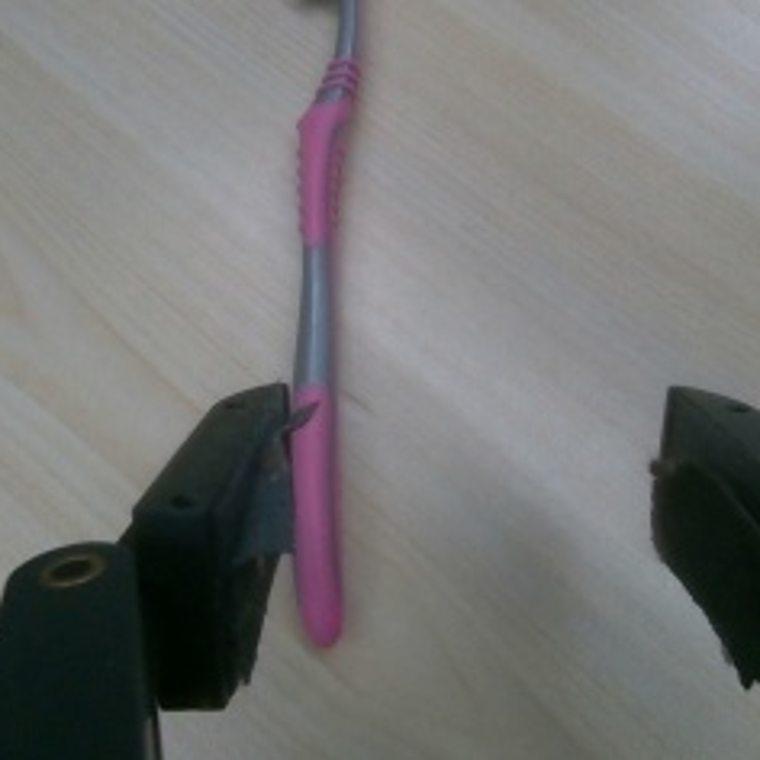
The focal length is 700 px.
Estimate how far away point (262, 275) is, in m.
0.160
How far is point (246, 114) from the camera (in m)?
0.172
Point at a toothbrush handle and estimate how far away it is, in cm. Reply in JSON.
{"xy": [317, 484], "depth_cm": 13.8}
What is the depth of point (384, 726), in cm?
13.4
